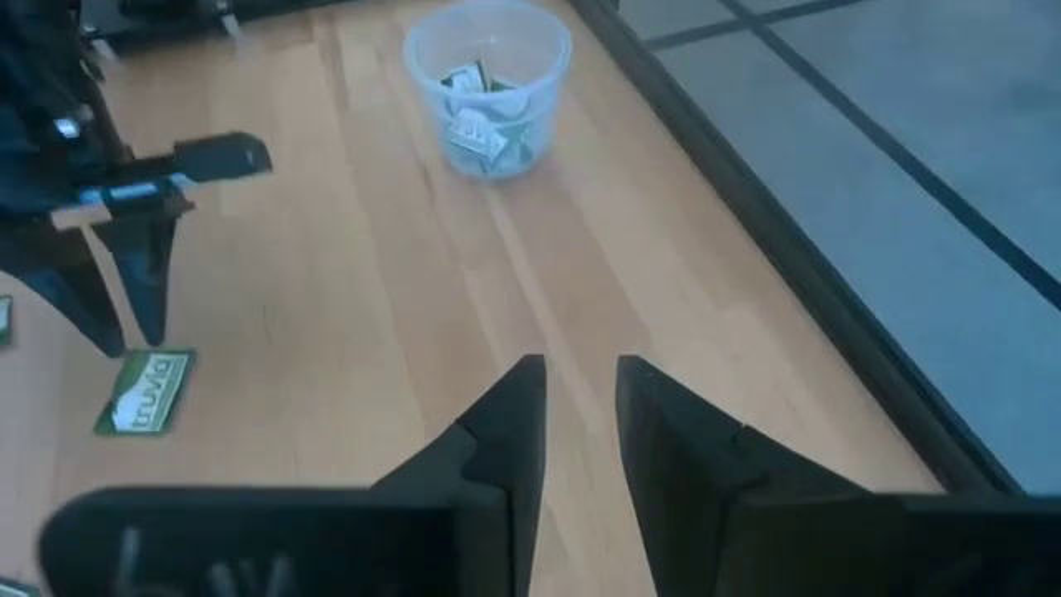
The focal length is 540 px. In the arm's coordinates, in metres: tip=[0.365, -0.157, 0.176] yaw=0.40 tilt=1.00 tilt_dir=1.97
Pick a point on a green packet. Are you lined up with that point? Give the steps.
Green packet: at (156, 370)
Going straight down, the gripper lands at: (551, 562)
Gap right in the picture ≈ -0.227 m
Gap up in the picture ≈ 0.098 m
Picture right, in the arm's axes = (cos(yaw), sin(yaw)) = (cos(0.40), sin(0.40)) = (0.921, 0.389)
Picture up, in the arm's axes = (-sin(yaw), cos(yaw)) = (-0.389, 0.921)
Move = gap right · picture right + gap up · picture up = -0.227 · (0.921, 0.389) + 0.098 · (-0.389, 0.921) = (-0.247, 0.002) m
Goal = tip + move = (0.365, -0.157) + (-0.247, 0.002) = (0.118, -0.155) m
Distance to move = √((-0.247)² + 0.002²) = 0.247 m
Lined up (within 0.02 m)? 0.247 ≥ 0.02, so no
